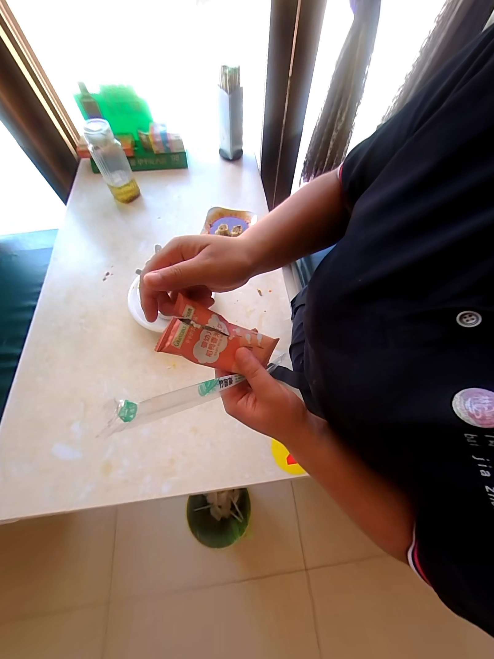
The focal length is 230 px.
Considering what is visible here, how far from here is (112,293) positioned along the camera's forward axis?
65.2cm

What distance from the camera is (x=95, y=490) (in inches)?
17.89

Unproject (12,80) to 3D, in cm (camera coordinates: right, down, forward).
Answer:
(-65.5, -69.5, 63.5)

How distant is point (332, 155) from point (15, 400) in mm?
1249

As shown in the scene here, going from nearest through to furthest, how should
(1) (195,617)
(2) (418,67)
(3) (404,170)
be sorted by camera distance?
(3) (404,170)
(2) (418,67)
(1) (195,617)

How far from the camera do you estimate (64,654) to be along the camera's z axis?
908 millimetres

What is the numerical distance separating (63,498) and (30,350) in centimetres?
35.0

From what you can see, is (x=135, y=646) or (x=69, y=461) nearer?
(x=69, y=461)

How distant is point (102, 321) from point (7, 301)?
0.677 meters

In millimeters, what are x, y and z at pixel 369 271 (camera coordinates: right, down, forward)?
(104, -49, 193)

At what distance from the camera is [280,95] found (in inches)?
30.15

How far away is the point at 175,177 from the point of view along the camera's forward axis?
883 millimetres

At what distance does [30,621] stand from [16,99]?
190.2 centimetres

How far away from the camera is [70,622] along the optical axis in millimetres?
962

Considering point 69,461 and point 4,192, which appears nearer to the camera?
point 69,461

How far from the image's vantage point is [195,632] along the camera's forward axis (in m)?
1.046

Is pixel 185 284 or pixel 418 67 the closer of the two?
pixel 185 284

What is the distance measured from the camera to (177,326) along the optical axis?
0.672ft

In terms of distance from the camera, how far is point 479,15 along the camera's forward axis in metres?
0.586

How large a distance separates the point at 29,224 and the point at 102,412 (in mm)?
1292

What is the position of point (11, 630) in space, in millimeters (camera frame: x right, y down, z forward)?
(-946, 1208, 911)

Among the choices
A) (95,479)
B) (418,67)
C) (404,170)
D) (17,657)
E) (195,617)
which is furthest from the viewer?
(195,617)

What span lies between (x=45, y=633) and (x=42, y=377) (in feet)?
4.017
